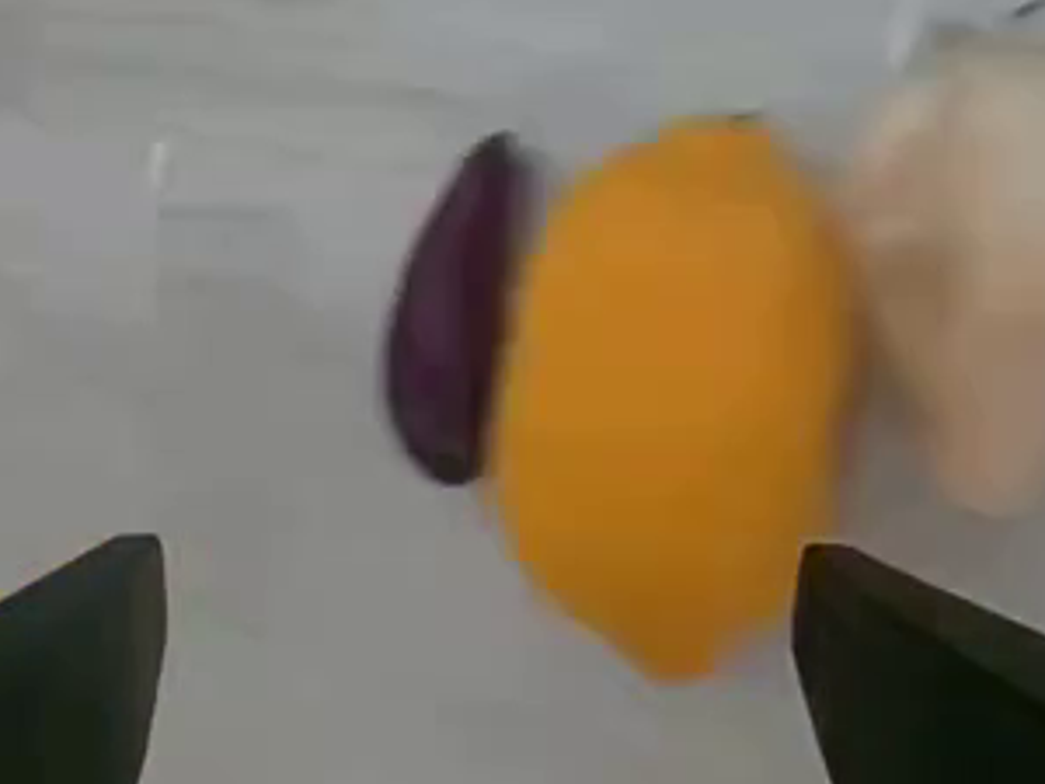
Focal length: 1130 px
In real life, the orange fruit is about 8 centimetres long.
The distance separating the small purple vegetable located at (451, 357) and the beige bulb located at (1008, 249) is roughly 9 centimetres.
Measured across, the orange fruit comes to 5 centimetres.
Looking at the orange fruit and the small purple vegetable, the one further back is the small purple vegetable.
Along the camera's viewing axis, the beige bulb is 14 centimetres out.
